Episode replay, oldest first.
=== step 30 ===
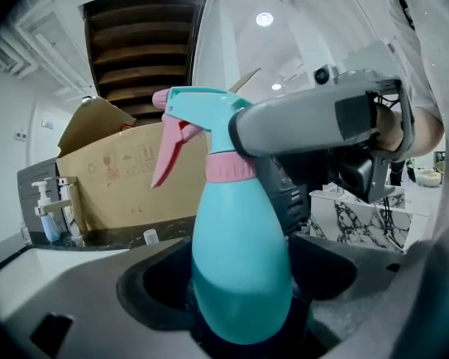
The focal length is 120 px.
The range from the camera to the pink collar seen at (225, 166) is 7 cm.
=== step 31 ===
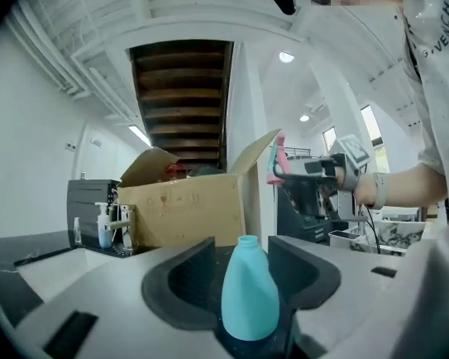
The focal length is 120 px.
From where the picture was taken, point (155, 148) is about 52 cm away.
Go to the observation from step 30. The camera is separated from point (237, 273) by 7 cm.
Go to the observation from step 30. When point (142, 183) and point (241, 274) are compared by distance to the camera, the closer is point (241, 274).
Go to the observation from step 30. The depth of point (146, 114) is 169 cm.
